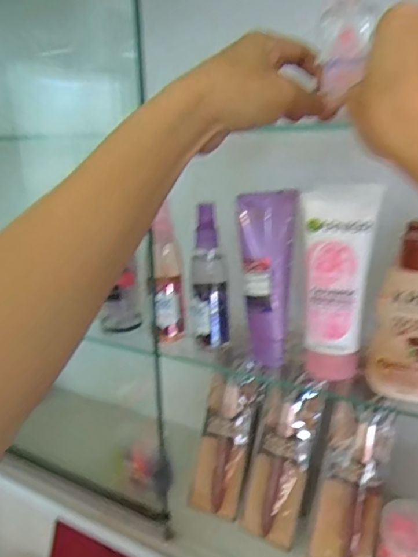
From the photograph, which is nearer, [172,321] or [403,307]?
[403,307]

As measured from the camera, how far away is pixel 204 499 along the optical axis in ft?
1.680

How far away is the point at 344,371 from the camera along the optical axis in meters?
0.384

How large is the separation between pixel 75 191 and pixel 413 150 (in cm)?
16.9

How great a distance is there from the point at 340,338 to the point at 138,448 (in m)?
0.301

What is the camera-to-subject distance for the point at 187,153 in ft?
0.866

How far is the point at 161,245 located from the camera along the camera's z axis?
1.456ft

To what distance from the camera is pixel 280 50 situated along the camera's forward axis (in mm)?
308

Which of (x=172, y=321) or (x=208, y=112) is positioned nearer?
(x=208, y=112)

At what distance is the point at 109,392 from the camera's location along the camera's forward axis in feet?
2.495

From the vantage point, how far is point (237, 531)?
481 millimetres

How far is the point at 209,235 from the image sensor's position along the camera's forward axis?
408 millimetres

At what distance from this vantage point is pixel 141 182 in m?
0.248

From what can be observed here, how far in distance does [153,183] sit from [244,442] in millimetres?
365

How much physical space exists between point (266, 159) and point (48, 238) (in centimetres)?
31.1

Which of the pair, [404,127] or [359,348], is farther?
[359,348]

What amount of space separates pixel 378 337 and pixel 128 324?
0.272 meters

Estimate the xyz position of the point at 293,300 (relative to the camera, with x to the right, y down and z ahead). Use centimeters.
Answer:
(7.7, 2.0, 39.8)

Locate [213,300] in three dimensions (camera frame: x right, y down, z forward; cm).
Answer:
(0.5, 2.1, 42.1)

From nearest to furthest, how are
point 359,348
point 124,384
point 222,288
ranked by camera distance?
point 359,348 < point 222,288 < point 124,384

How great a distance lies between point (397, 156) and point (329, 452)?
346mm

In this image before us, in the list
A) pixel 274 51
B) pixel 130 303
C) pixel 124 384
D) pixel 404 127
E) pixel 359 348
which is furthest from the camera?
pixel 124 384

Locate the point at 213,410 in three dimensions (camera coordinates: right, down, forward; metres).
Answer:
(0.006, 0.161, 0.533)
